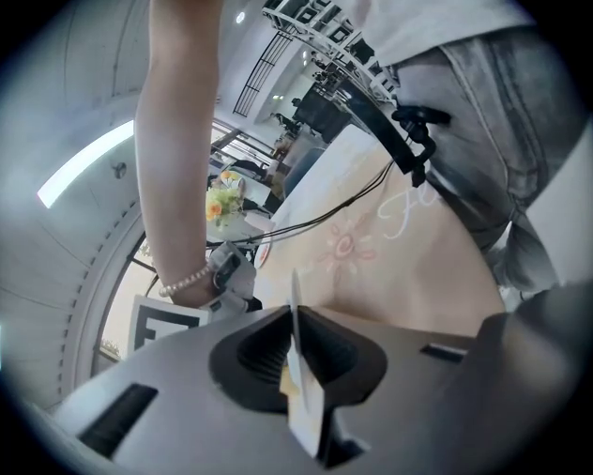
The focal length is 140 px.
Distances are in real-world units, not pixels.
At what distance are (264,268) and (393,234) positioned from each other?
457 millimetres

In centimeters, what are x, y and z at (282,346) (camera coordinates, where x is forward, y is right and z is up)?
(7.2, -0.8, -6.5)

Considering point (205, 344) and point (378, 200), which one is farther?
point (378, 200)

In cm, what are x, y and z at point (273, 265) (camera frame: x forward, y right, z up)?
(45.5, -7.5, -9.1)

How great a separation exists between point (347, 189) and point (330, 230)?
0.10 m

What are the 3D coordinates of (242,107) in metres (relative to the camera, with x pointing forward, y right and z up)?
(3.354, -1.688, 4.102)

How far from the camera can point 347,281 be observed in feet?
0.61

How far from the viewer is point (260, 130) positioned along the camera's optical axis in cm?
417.0

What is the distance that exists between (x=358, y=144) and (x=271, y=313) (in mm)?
422

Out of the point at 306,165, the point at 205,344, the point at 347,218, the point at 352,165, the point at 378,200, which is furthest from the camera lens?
the point at 306,165

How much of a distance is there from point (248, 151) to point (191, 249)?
500.8 centimetres

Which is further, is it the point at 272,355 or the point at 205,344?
the point at 272,355

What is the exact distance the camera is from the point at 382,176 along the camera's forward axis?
20.8 centimetres

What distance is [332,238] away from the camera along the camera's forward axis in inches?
9.97

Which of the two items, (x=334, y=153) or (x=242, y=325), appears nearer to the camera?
(x=242, y=325)

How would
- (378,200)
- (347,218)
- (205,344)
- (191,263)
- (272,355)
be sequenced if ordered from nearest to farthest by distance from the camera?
(205,344) < (272,355) < (191,263) < (378,200) < (347,218)

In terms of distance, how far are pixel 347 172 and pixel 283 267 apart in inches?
11.51

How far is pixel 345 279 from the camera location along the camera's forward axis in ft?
0.63

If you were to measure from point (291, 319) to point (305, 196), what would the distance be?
0.43 m

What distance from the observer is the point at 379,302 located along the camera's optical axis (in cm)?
13.6

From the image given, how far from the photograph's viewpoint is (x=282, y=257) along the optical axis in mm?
412

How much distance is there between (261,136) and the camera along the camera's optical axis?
418.8 centimetres

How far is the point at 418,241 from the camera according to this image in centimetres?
12.4
